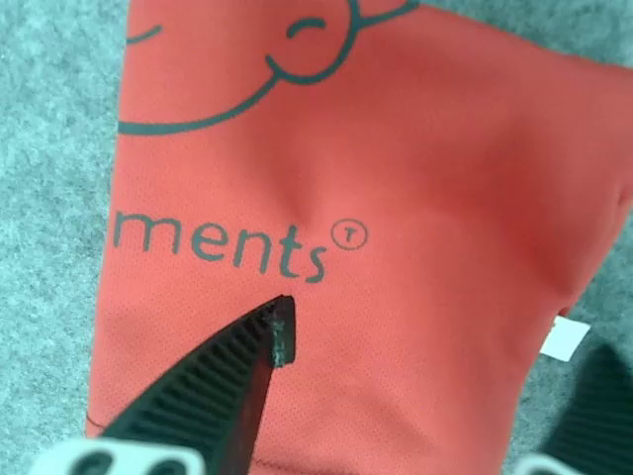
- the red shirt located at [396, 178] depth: 14.6cm
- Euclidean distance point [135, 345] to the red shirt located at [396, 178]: 12.0cm
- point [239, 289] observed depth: 15.7cm
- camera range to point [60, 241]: 16.5cm
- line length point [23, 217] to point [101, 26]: 7.5cm
